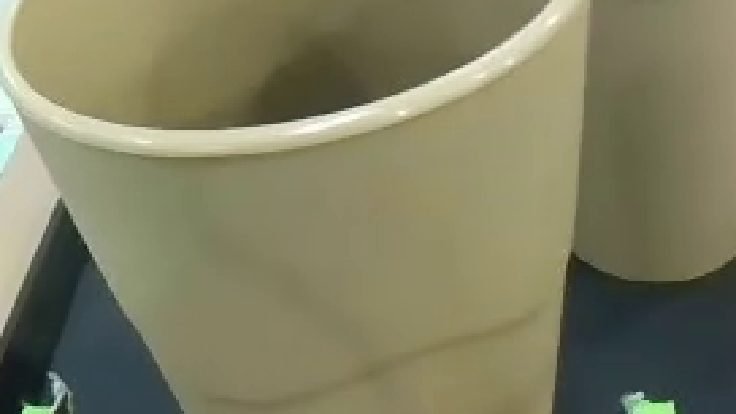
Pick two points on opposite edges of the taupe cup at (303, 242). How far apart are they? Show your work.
Physical size ~ 7.2 cm
Edges: (80, 226), (566, 261)
Size in the image = sqrt((566 - 80)**2 + (261 - 226)**2) = 487 px
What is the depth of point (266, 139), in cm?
10.5
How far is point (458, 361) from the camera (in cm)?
13.8
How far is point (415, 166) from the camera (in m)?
0.111
